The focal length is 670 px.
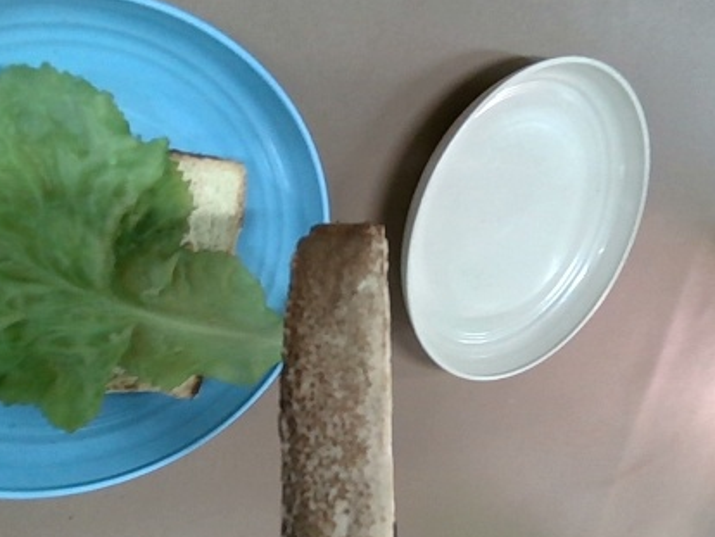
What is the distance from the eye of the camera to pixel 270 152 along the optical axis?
0.30 m

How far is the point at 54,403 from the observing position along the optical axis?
255mm

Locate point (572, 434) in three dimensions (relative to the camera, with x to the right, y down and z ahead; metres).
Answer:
(0.189, 0.145, 0.570)

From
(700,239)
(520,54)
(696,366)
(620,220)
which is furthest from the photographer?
(696,366)

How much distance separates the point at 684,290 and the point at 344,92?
42.0 centimetres

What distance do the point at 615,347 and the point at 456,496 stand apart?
0.19m

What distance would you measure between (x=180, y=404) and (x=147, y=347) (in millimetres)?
56

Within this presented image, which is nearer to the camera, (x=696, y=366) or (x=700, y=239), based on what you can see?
(x=700, y=239)

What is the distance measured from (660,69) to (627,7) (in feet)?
0.20

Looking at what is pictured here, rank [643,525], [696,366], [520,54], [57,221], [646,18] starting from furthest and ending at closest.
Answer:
[643,525], [696,366], [646,18], [520,54], [57,221]

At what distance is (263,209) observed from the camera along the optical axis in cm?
30.9

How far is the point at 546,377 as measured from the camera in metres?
0.51

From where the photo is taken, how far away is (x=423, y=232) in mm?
372

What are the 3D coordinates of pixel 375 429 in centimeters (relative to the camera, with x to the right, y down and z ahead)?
(0.3, 2.8, 11.5)

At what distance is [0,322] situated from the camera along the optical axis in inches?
8.98

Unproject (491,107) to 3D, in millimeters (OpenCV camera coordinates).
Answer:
(73, -87, 364)

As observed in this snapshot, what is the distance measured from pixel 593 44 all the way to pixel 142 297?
305 mm

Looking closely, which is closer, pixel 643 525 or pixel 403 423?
pixel 403 423

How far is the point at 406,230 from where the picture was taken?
0.35 m

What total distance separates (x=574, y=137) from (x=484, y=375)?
16.0 centimetres

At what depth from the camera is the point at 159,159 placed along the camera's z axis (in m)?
0.25

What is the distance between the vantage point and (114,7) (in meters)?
0.24

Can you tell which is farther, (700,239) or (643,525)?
(643,525)
